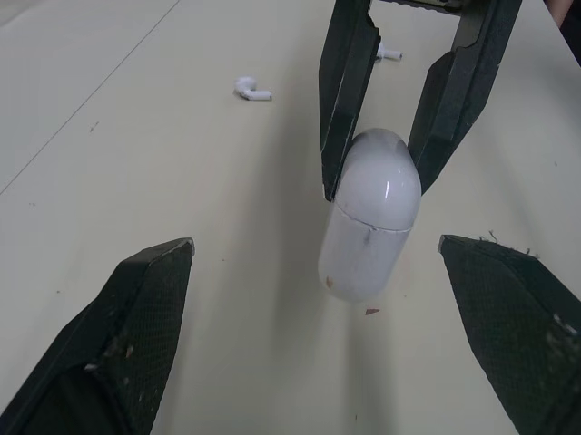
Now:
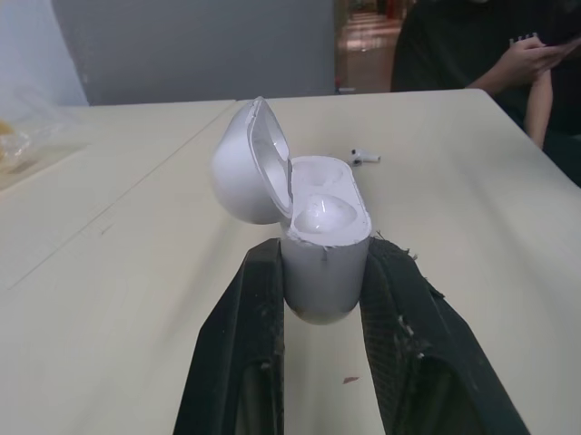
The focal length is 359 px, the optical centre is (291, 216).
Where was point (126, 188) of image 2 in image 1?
[115, 72]
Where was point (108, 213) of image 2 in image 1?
[100, 104]
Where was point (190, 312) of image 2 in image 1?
[204, 227]
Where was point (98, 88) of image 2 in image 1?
out of view
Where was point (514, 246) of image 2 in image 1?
[524, 176]
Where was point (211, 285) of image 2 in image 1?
[223, 198]
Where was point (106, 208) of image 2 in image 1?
[96, 97]
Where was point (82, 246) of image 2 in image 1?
[78, 143]
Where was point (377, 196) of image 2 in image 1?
[393, 105]
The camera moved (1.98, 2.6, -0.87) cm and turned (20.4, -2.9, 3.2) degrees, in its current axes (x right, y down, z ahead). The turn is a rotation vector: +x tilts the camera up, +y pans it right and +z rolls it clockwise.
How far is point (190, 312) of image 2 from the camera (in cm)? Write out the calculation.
Match in image 1: (204, 227)
Lens distortion: small
With the camera's turn undone = (204, 227) rotated by (-20.4, 2.9, -3.2) degrees = (222, 366)
Parallax in y = 366 - 312 = 54 px
Pixels from centre = 366 - 216 = 150 px
Depth = (focal length * move down - pixels from centre * move ahead) / parallax = (359 * 2.6 - 150 * (-0.87)) / 54 = (933.4 - (-130.5)) / 54 = 1063.9 / 54 = 19.7 cm
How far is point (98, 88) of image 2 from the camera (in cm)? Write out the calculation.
Match in image 1: out of view, so can't triangulate
Depth ~ 72.7 cm
